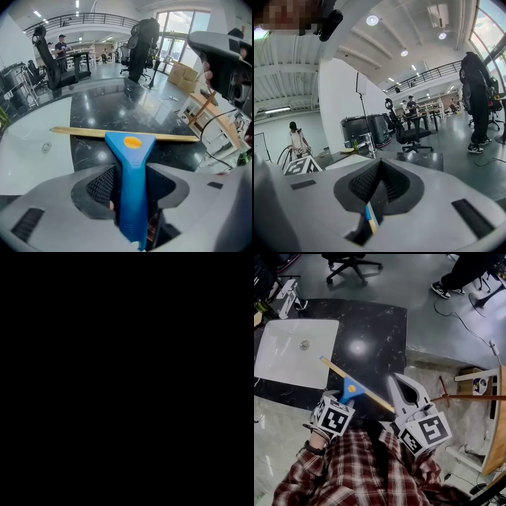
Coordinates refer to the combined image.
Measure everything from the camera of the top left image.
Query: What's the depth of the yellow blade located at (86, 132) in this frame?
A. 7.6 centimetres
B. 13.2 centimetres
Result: B.
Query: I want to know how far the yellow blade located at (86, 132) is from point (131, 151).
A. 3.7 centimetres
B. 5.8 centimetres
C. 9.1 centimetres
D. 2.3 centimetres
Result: C.
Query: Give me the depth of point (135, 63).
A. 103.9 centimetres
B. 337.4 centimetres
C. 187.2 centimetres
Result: A.
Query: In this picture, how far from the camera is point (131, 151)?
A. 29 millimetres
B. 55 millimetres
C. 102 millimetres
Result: C.
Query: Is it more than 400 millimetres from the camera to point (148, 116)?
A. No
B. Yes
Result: A.
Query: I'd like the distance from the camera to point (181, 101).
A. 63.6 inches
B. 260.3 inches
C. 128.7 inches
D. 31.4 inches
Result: A.
